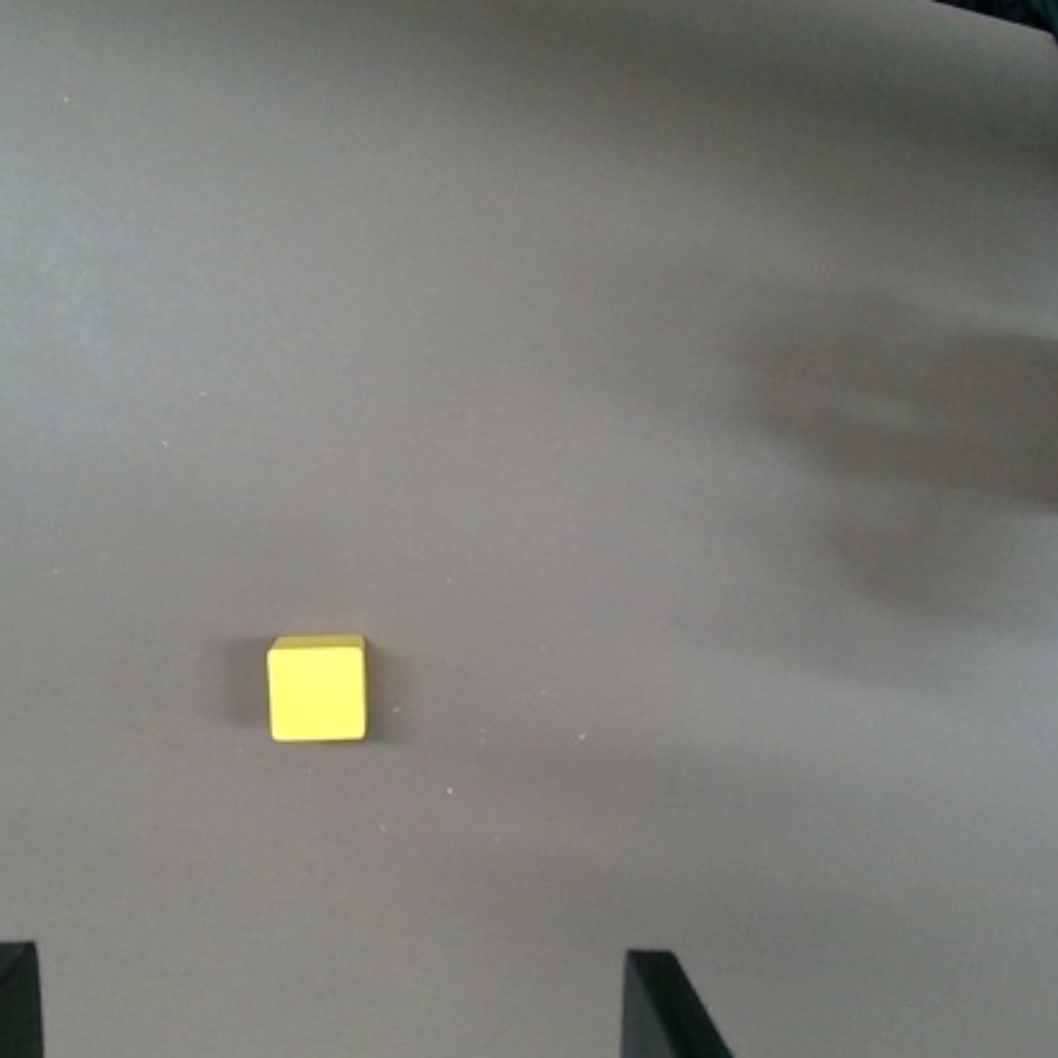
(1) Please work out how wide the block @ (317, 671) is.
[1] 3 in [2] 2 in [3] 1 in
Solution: 2
